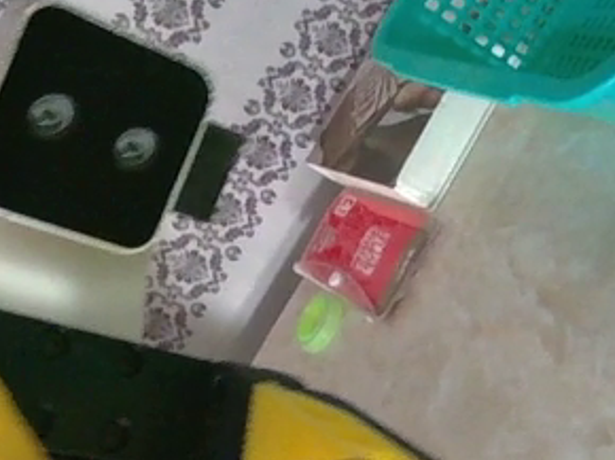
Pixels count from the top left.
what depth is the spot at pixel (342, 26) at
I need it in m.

0.744 m

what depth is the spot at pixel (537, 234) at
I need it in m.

0.480 m

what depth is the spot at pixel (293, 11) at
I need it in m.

0.726 m

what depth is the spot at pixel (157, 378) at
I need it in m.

0.173 m

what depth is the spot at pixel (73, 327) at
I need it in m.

0.163 m

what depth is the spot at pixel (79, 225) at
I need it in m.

0.167 m

